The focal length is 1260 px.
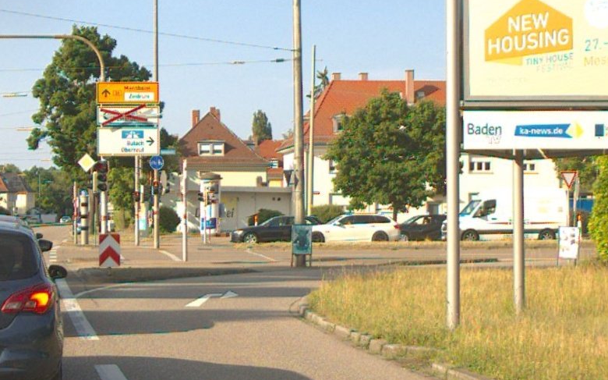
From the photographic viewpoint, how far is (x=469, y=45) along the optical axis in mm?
15995

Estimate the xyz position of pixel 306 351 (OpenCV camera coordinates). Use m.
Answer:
(0.03, 1.84, 15.07)

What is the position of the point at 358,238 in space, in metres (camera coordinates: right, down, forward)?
(2.50, 2.10, 57.95)

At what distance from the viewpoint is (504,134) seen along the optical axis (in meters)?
16.0

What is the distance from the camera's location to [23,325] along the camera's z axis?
9703 mm

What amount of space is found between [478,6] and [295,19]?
2371 cm

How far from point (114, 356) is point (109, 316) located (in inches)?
224

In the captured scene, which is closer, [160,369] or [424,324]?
[160,369]

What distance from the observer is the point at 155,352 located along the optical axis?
14.6 meters

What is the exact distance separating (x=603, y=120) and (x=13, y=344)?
29.9 ft

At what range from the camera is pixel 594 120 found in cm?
1616

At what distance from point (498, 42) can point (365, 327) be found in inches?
156

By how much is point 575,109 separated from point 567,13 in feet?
5.39

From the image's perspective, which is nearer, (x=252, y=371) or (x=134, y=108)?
(x=252, y=371)

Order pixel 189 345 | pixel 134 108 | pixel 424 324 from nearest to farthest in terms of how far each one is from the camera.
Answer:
pixel 189 345
pixel 424 324
pixel 134 108

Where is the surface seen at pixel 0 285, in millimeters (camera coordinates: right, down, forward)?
(-2365, 715, 9667)

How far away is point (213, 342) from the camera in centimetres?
1603

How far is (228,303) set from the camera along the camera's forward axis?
76.9ft

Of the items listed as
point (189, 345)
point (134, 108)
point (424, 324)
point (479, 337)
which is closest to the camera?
point (479, 337)

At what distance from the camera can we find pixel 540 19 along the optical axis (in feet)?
52.8

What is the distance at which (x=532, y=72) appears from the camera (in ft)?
52.7

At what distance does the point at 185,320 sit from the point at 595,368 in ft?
29.7

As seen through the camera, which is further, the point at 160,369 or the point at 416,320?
the point at 416,320
